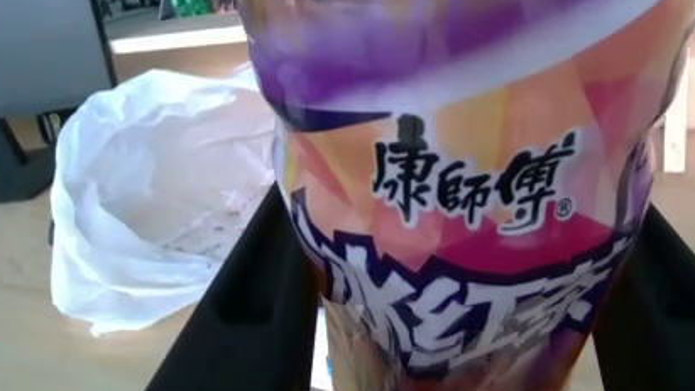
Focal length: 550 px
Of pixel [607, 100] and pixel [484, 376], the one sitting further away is pixel [484, 376].
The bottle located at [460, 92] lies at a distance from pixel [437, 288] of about 29 millimeters.
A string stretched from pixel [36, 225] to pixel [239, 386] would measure 763 millimeters.
